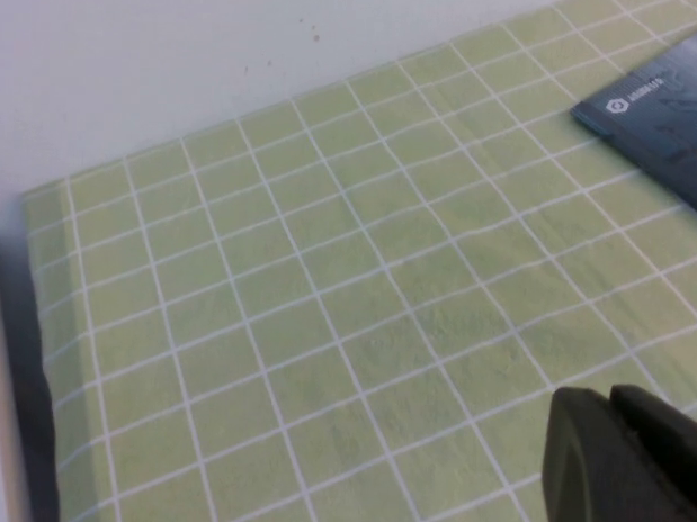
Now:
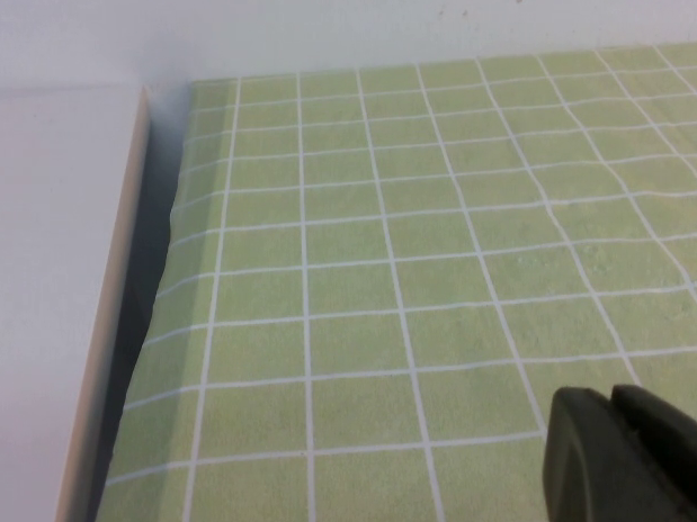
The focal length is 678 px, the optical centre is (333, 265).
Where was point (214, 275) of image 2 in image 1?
[104, 438]
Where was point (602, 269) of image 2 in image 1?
[442, 331]
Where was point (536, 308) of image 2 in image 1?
[395, 392]
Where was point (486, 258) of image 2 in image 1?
[345, 345]
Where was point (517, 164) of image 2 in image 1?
[352, 226]
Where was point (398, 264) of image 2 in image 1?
[269, 375]
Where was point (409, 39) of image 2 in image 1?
[224, 99]
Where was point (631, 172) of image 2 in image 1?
[450, 211]
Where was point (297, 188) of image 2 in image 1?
[159, 308]
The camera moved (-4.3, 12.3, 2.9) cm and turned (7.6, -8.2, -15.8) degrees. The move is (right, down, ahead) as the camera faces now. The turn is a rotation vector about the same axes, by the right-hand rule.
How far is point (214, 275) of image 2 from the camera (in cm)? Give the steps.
Same point in image 1: (104, 438)
Lens distortion: small
Without the rotation = (104, 438) rotated by (-7.6, 8.2, 15.8) degrees = (151, 470)
Disparity in y = 470 - 275 = 195 px
Pixels from centre = 470 - 265 = 205 px
Depth = (focal length * move down - pixels from centre * move ahead) / disparity = (678 * 12.3 - 205 * 2.9) / 195 = (8339.4 - 594.5) / 195 = 7744.9 / 195 = 39.7 cm
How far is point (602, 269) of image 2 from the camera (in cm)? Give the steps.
Same point in image 1: (442, 331)
Lens distortion: small
Without the rotation = (442, 331) rotated by (-7.6, 8.2, 15.8) degrees = (511, 469)
Disparity in y = 469 - 269 = 200 px
Pixels from centre = 469 - 265 = 204 px
Depth = (focal length * move down - pixels from centre * move ahead) / disparity = (678 * 12.3 - 204 * 2.9) / 200 = (8339.4 - 591.6) / 200 = 7747.8 / 200 = 38.7 cm
